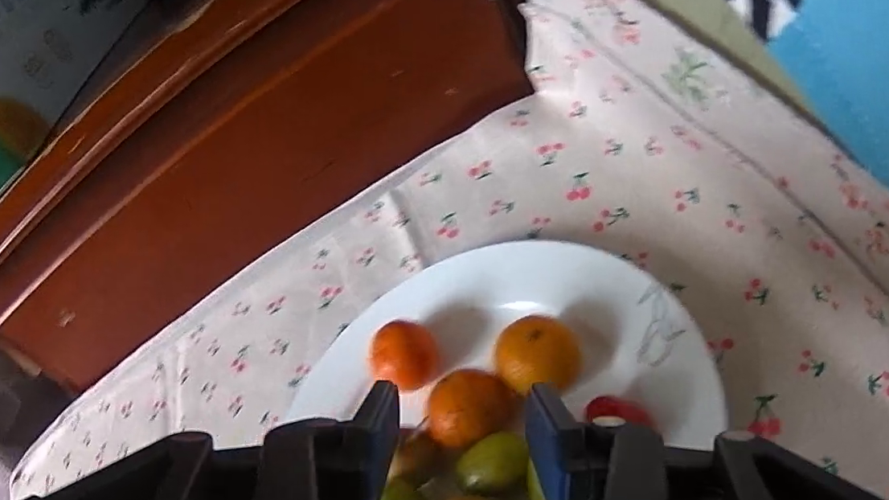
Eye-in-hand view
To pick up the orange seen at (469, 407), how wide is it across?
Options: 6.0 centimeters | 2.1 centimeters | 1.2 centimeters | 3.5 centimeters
3.5 centimeters
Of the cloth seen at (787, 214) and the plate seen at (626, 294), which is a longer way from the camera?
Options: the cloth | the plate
the plate
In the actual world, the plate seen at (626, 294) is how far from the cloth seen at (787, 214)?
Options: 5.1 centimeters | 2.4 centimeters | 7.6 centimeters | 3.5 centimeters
7.6 centimeters
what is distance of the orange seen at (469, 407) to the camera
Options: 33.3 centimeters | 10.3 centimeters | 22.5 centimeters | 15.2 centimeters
22.5 centimeters
